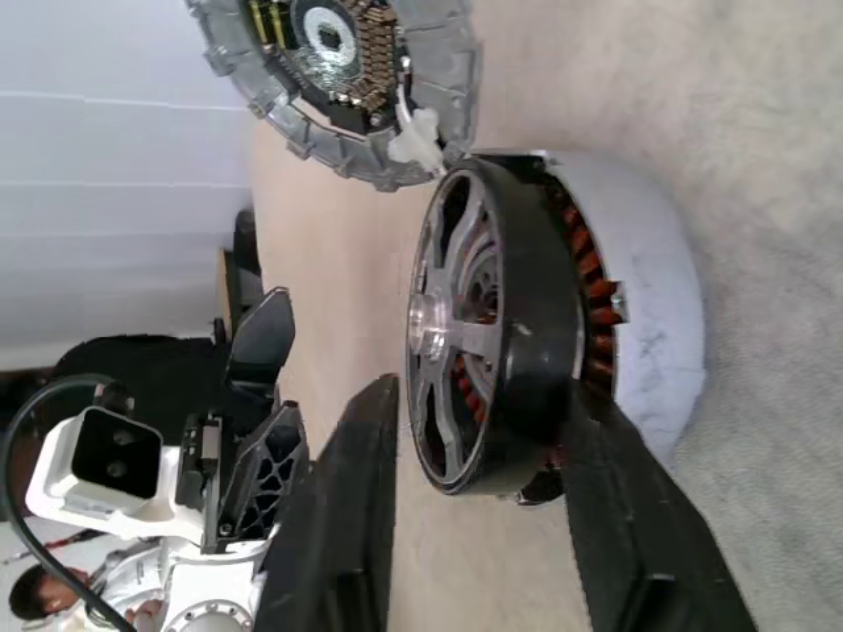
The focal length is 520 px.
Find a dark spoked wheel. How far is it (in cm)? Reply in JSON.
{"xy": [498, 428], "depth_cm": 9.1}
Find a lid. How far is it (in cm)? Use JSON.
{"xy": [364, 82], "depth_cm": 13.8}
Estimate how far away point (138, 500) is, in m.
0.235
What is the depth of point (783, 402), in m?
0.096
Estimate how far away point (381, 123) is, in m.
0.145
